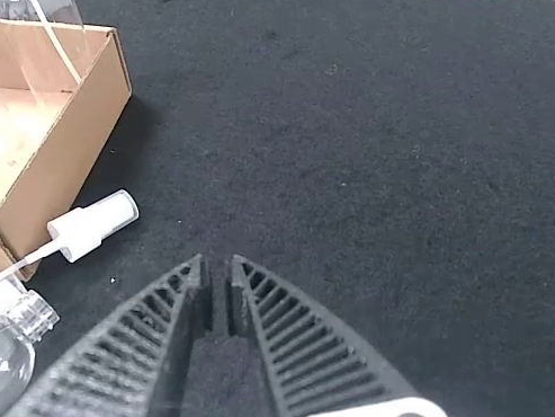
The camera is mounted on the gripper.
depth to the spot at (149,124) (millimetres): 347
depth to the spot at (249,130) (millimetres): 340
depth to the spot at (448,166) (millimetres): 317
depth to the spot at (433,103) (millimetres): 350
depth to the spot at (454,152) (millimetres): 324
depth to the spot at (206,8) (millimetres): 430
